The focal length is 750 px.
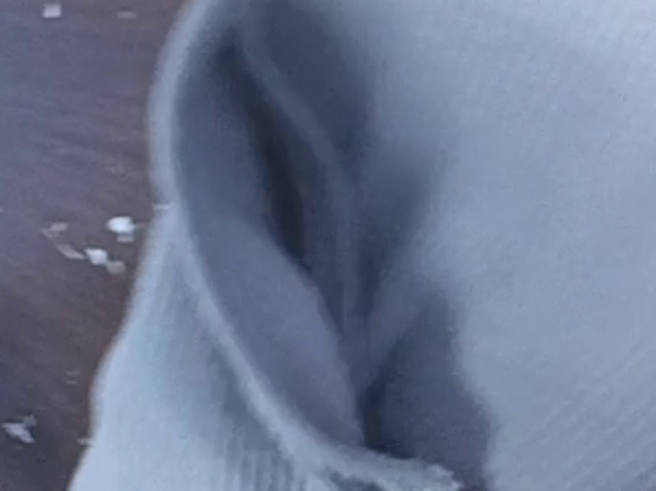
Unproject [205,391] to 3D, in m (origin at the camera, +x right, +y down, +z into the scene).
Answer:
(-0.017, 0.020, 0.103)

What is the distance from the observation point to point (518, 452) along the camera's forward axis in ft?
0.271

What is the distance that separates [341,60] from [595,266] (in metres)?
0.040

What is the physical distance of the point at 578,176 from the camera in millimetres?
76

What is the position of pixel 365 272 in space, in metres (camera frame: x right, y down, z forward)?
(0.005, 0.003, 0.095)

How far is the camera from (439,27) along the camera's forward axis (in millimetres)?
83

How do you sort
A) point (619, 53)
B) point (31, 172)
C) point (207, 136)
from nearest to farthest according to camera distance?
point (619, 53), point (207, 136), point (31, 172)

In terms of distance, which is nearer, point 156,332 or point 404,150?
point 404,150

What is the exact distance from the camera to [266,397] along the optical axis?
3.70 inches

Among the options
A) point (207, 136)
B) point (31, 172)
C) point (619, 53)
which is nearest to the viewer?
point (619, 53)

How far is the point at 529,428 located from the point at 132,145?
77 mm

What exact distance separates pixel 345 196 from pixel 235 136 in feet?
0.057

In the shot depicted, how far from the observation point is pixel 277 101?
9.8 cm

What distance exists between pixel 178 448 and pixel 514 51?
0.237 ft

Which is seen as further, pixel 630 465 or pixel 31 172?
pixel 31 172

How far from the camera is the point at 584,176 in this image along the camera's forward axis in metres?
0.076

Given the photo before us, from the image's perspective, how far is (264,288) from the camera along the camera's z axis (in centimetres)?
9.6

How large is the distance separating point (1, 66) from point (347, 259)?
3.58 inches

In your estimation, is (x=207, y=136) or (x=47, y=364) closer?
(x=207, y=136)

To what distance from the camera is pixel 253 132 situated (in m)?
0.099

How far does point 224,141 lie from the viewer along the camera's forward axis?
3.94 inches

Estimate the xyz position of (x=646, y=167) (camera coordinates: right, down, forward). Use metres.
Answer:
(0.032, -0.008, 0.071)

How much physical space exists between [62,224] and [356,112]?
0.231ft
